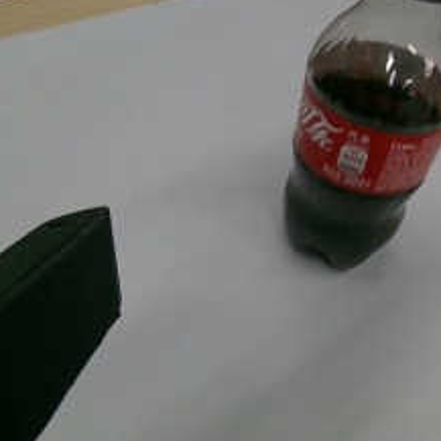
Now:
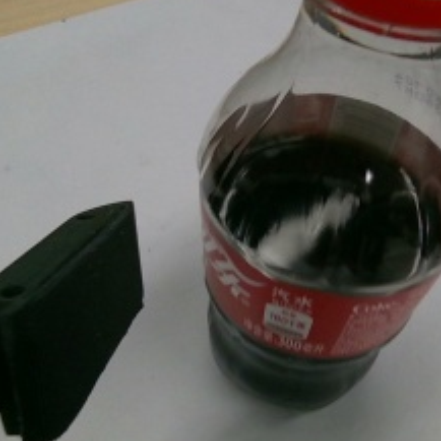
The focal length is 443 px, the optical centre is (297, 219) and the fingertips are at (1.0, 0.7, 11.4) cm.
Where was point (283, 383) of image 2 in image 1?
[339, 227]
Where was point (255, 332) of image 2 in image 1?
[329, 174]
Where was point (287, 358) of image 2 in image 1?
[346, 195]
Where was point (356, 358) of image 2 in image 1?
[388, 201]
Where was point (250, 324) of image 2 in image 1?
[328, 168]
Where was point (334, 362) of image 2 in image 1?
[375, 200]
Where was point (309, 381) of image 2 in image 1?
[358, 221]
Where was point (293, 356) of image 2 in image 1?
[351, 192]
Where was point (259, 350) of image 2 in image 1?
[329, 192]
